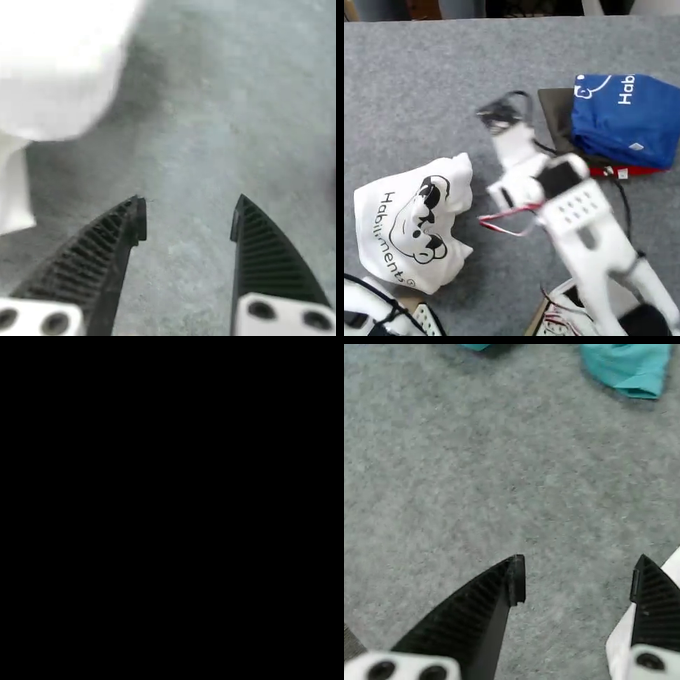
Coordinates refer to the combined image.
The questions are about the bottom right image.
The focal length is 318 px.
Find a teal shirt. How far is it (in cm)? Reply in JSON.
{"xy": [629, 368], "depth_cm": 22.0}
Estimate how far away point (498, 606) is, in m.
0.104
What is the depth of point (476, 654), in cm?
8.1
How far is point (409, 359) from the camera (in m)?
0.248
